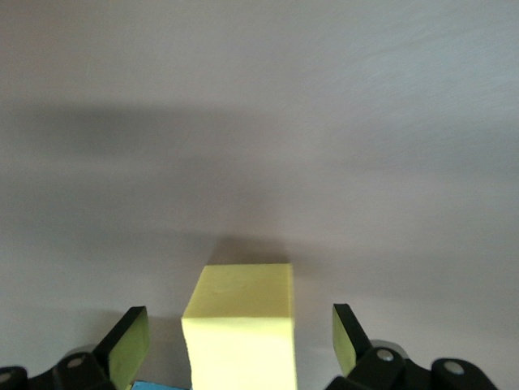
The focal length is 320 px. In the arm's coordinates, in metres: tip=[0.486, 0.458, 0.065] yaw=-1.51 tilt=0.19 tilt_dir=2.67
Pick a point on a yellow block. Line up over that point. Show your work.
Yellow block: at (244, 324)
Going straight down, the gripper lands at: (240, 310)
Gap right in the image ~ 0.003 m
Gap up in the image ~ -0.003 m
Image right, in the arm's axes = (cos(yaw), sin(yaw)) = (cos(-1.51), sin(-1.51)) = (0.061, -0.998)
Image up, in the arm's axes = (-sin(yaw), cos(yaw)) = (0.998, 0.061)
Move = gap right * image right + gap up * image up = 0.003 * (0.061, -0.998) + (-0.003) * (0.998, 0.061) = (-0.003, -0.003) m
Goal = tip + move = (0.486, 0.458) + (-0.003, -0.003) = (0.483, 0.455) m
Distance to move = sqrt((-0.003)**2 + (-0.003)**2) = 0.004 m
Already lined up (within 0.02 m)? 0.004 < 0.02, so yes
